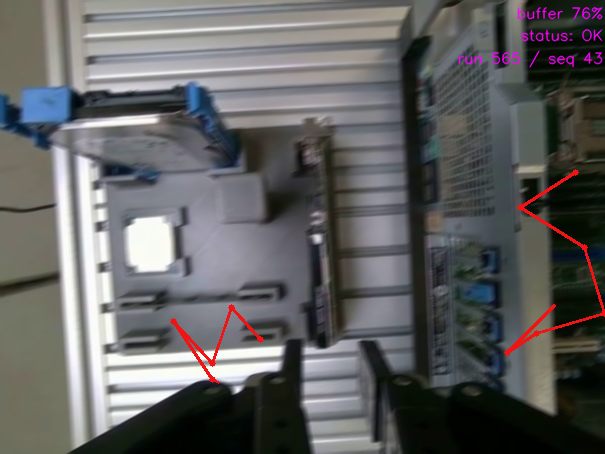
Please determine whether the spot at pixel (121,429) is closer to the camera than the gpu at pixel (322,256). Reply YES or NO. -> YES
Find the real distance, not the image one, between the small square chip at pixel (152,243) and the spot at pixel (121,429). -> About 28.4 cm, straight-line.
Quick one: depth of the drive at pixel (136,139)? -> The camera is 25.1 cm from the drive at pixel (136,139).
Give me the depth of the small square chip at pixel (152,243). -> Its depth is about 35.3 cm.
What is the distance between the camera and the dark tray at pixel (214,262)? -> Close to 36.8 cm.
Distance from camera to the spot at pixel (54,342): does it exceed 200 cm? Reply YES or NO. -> NO
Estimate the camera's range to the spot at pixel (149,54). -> 37.4 cm, roughly.
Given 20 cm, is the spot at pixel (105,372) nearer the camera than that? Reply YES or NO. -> NO
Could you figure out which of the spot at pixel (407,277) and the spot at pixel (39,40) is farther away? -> Looks like the spot at pixel (39,40).
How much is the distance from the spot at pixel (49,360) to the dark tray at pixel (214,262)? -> About 117.2 cm.
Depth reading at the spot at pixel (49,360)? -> Depth: 121.4 cm.
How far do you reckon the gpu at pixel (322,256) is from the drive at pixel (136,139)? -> ~15.1 cm
